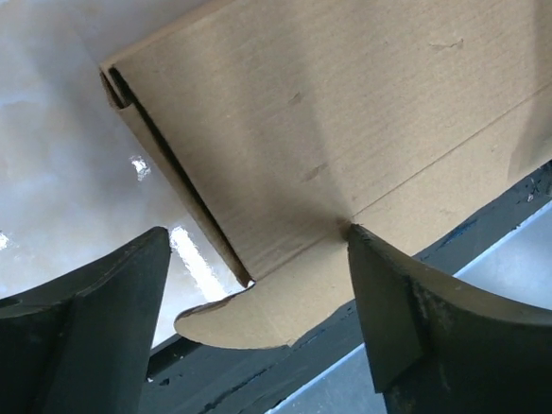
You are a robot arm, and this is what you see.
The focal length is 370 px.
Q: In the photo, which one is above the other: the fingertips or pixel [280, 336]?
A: The fingertips.
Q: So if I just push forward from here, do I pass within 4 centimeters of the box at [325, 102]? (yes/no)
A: No.
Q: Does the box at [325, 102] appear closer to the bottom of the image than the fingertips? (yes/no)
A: No.
